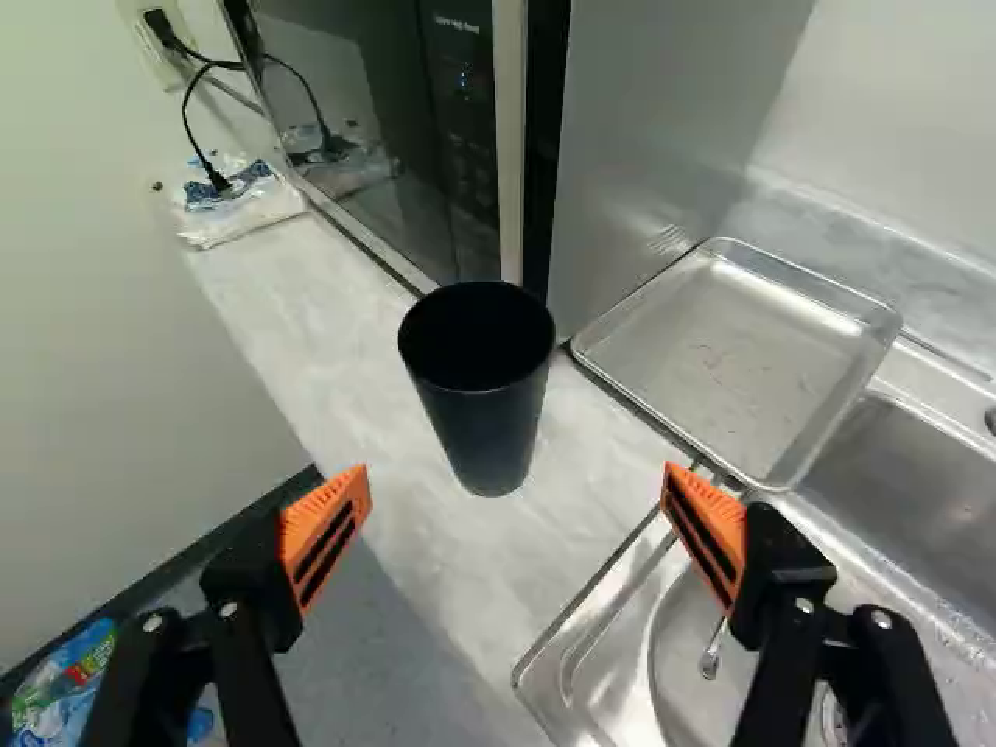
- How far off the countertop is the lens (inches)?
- 12.5 inches
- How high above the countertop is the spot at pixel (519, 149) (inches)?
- 8.9 inches
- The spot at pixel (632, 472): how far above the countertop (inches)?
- 0.0 inches
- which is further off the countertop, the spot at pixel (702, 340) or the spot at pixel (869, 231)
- the spot at pixel (869, 231)
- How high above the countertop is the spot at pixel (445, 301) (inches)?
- 6.3 inches
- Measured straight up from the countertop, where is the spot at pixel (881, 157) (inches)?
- 5.4 inches
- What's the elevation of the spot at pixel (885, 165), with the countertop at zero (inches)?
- 5.2 inches
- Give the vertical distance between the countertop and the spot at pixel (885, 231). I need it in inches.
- 3.1 inches
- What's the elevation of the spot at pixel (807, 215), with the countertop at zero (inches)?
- 2.5 inches
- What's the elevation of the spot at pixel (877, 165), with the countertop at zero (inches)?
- 5.1 inches
